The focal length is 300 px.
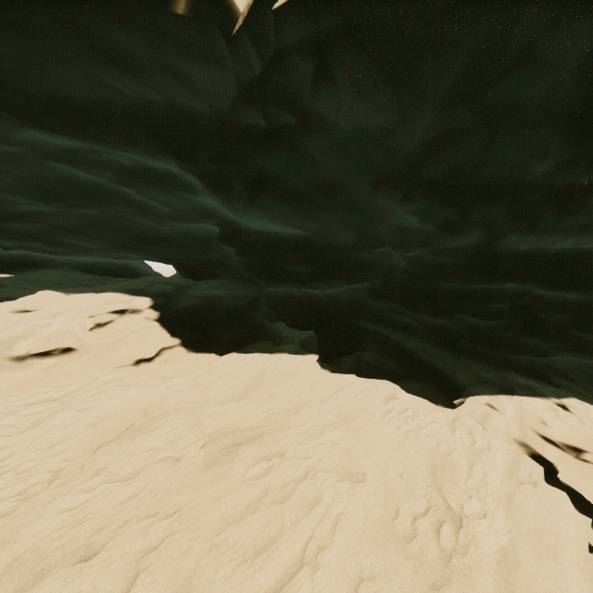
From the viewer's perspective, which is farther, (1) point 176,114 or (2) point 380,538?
(1) point 176,114

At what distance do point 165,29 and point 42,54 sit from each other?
90.3 inches

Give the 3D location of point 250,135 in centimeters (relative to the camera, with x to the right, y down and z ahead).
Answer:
(-94, -329, 607)

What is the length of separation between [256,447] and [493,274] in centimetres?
765

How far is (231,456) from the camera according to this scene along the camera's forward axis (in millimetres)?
3535

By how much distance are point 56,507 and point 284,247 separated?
26.7 ft

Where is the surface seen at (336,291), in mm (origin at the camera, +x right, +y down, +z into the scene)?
(1943, -246, 14297)

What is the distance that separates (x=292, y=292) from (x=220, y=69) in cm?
1036

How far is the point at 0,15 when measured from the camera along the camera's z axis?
182 inches

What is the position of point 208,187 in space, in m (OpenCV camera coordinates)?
(-2.20, -2.74, 7.45)

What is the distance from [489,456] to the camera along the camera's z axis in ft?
12.4

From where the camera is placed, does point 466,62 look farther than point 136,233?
No

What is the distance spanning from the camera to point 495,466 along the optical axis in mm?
3674

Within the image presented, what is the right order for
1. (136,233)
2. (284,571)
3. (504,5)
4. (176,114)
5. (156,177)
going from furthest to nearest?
(136,233), (156,177), (176,114), (504,5), (284,571)

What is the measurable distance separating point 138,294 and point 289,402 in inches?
233

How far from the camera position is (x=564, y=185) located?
601 cm

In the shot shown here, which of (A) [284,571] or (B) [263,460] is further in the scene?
(B) [263,460]

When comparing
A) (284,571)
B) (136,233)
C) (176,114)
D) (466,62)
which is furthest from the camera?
(136,233)

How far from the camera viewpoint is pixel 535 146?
5473 mm

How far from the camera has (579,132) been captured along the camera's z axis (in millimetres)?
4992

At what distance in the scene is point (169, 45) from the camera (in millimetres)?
5082

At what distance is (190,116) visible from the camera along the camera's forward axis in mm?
6406

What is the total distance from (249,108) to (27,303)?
7.45 metres
